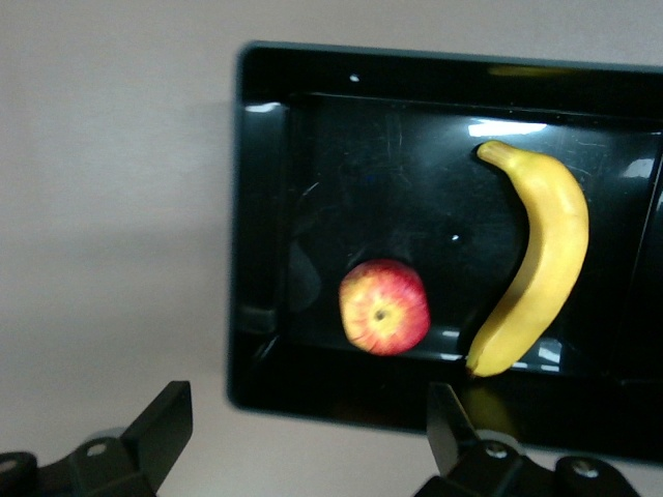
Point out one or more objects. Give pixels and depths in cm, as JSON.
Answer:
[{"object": "box wall", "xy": [259, 207], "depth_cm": 29.9}, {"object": "apple", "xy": [384, 307], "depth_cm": 29.2}, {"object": "banana", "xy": [539, 269], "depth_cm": 30.1}]

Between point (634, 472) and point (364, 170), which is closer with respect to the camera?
point (364, 170)

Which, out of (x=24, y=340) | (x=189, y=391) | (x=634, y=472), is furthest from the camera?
(x=24, y=340)

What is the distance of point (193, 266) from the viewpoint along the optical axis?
1.221 feet

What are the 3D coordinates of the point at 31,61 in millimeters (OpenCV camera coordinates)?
(-264, -167, 347)

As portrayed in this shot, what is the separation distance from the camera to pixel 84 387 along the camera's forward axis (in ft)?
1.35

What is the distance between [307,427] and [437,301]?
18.1 cm

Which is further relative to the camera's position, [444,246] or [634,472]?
[634,472]

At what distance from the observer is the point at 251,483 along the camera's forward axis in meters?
0.42

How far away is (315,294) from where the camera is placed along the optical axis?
36.6 cm

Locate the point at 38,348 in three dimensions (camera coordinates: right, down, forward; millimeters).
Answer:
(-304, 98, 408)

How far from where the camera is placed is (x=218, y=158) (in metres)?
0.35

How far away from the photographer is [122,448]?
10.5 centimetres

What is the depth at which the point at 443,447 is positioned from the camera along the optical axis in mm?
127

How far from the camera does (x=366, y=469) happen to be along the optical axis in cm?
39.9

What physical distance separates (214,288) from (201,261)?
0.092ft

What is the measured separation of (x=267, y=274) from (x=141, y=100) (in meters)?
0.19

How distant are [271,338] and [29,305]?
0.825ft
